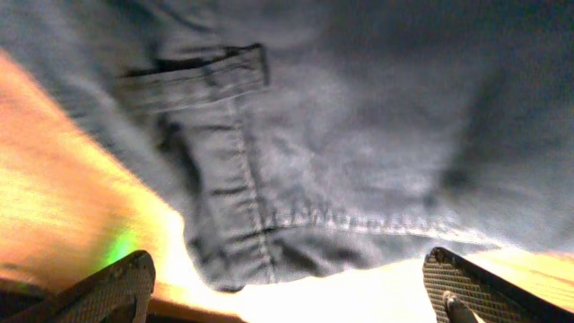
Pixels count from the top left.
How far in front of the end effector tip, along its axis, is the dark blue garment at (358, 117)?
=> Roughly 2.1 centimeters.
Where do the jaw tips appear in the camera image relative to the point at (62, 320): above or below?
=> The jaw tips appear above the point at (62, 320) in the camera image.
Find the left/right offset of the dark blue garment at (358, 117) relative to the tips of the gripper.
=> Just about 2.3 centimeters right.
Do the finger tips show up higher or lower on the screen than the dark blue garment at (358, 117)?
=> In the frame, the finger tips appear lower than the dark blue garment at (358, 117).
